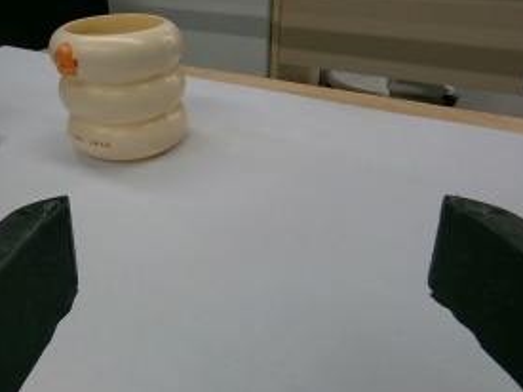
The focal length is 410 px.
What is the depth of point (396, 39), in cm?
132.2
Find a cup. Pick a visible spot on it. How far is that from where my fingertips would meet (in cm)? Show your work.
Where the fingertips would meet: pixel (248, 212), depth ≈ 11.2 cm
Cup: pixel (115, 50), depth ≈ 28.7 cm
Ahead = object depth - fingertip depth = 28.7 - 11.2 = 17.5 cm
Right of the fingertips ≈ -7.9 cm
Down from the fingertips ≈ -10.2 cm
Distance = √(ahead² + right² + down²) = √(17.5² + (-7.9)² + (-10.2)²) = 21.7 cm
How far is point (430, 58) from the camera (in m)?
1.30
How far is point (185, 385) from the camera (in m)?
0.17
